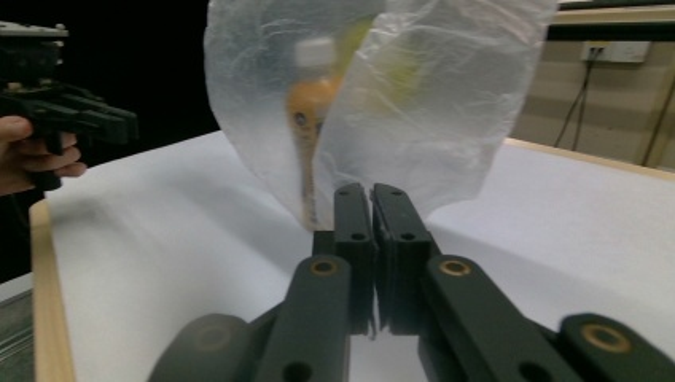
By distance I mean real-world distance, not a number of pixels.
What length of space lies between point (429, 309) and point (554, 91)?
1591 millimetres

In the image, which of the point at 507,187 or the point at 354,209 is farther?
the point at 507,187

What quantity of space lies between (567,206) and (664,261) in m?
0.087

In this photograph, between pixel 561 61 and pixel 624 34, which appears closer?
pixel 624 34

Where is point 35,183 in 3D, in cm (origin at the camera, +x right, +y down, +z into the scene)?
(-31.5, -0.7, 36.0)

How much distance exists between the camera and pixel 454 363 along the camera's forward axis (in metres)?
0.058

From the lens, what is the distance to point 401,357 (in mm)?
212

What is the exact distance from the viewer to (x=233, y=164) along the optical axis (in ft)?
1.626

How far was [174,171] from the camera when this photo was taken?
1.630 ft

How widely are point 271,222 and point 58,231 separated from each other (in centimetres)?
24.2

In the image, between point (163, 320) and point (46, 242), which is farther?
point (46, 242)

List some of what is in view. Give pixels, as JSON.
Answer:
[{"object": "bag", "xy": [446, 102]}]

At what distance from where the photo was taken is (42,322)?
0.870ft

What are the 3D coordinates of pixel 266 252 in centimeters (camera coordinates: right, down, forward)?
(-6.4, 5.6, 31.5)

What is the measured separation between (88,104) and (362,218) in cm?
36.5

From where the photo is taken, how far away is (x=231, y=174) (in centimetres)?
46.7

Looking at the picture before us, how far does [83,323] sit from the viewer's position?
0.850 feet

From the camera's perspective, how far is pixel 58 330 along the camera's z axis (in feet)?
0.840
